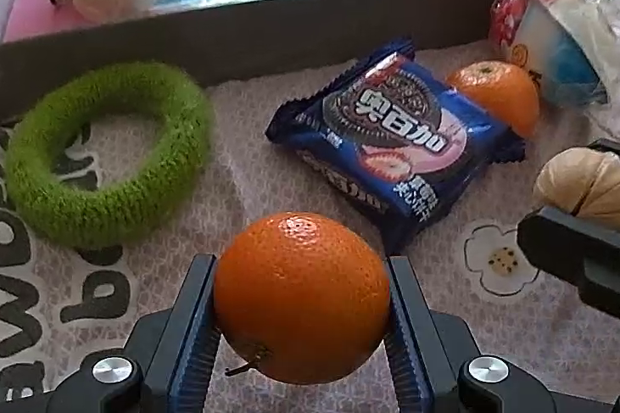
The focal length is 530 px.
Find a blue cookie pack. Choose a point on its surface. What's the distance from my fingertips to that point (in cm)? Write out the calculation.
Where the fingertips would meet: at (305, 271), depth ≈ 13.1 cm
Blue cookie pack: at (392, 136), depth ≈ 17.2 cm
Ahead = object depth - fingertip depth = 17.2 - 13.1 = 4.1 cm
Right of the fingertips ≈ 2.9 cm
Down from the fingertips ≈ -3.4 cm
Distance = √(ahead² + right² + down²) = √(4.1² + 2.9² + (-3.4)²) = 6.1 cm
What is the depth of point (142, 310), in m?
0.143
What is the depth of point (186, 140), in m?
0.163
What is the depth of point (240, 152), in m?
0.187
